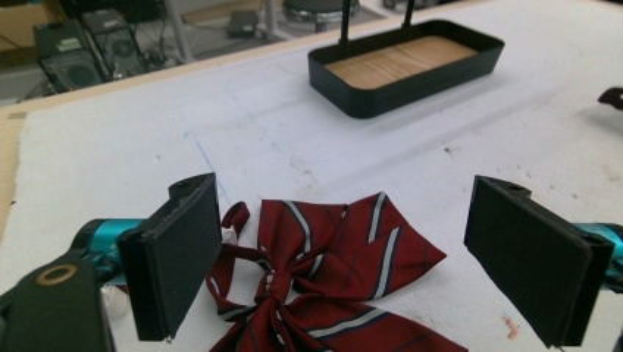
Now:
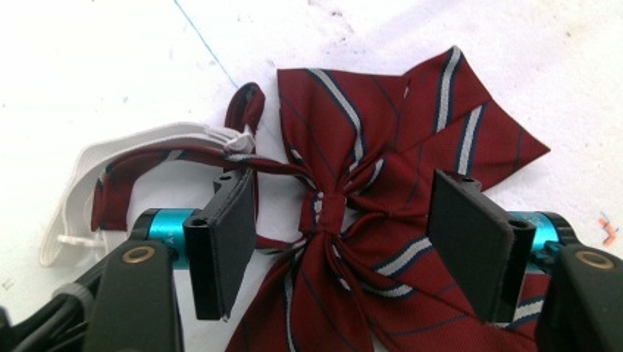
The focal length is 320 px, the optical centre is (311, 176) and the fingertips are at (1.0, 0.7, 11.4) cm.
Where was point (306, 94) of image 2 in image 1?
[277, 214]
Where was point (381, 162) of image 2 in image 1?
[321, 256]
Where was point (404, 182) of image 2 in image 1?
[340, 275]
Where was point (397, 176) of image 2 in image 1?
[334, 270]
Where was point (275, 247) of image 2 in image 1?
[233, 310]
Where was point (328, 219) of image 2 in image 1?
[275, 288]
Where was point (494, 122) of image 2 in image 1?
[408, 237]
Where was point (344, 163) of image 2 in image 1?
[294, 253]
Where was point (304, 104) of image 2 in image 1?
[275, 220]
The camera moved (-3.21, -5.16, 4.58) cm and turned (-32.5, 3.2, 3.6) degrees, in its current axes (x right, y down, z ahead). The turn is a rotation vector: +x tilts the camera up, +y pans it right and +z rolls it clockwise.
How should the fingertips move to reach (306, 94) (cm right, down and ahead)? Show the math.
In image 1: (277, 214)
Lens distortion: small
Corrected for the turn = (277, 214) rotated by (32.5, -3.2, -3.6) degrees = (250, 25)
Parallax in y = 25 - 94 = -69 px
Pixels from centre = 25 - 176 = -151 px
Depth = (focal length × move down - pixels from centre × move ahead) / parallax = (320 × (-5.16) - (-151) × 4.58) / (-69) = (-1651.2 - (-691.58)) / (-69) = -959.62 / (-69) = 13.9 cm
Right of the camera = (x - centre x) × depth / focal length = (306 - 311) × 13.9 / 320 = -0.2 cm
Down from the camera = (y - centre y) × depth / focal length = (94 - 176) × 13.9 / 320 = -3.6 cm
Offset = (right, down, depth) - fingertips = (-0.2, -3.6, 13.9) - (1.0, 0.7, 11.4) = (-1.2, -4.3, 2.5) cm
Would the fingertips close on that exact spot? no
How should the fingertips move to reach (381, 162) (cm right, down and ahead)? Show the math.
In image 1: (321, 256)
Lens distortion: small
Corrected for the turn = (321, 256) rotated by (32.5, -3.2, -3.6) degrees = (302, 69)
Parallax in y = 69 - 162 = -93 px
Pixels from centre = 69 - 176 = -107 px
Depth = (focal length × move down - pixels from centre × move ahead) / parallax = (320 × (-5.16) - (-107) × 4.58) / (-93) = (-1651.2 - (-490.06)) / (-93) = -1161.14 / (-93) = 12.5 cm
Right of the camera = (x - centre x) × depth / focal length = (381 - 311) × 12.5 / 320 = 2.7 cm
Down from the camera = (y - centre y) × depth / focal length = (162 - 176) × 12.5 / 320 = -0.5 cm
Offset = (right, down, depth) - fingertips = (2.7, -0.5, 12.5) - (1.0, 0.7, 11.4) = (1.7, -1.2, 1.1) cm
Would the fingertips close on that exact spot? maybe
